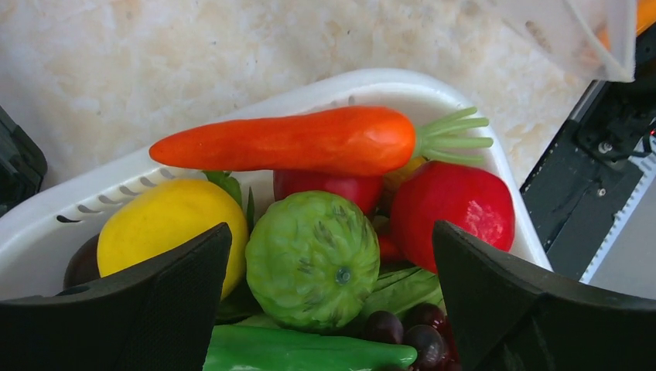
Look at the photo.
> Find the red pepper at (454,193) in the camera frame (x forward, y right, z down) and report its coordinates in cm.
19.1, 6.9, 0.5
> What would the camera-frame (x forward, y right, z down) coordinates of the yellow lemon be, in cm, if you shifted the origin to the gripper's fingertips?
1.7, -7.7, -0.8
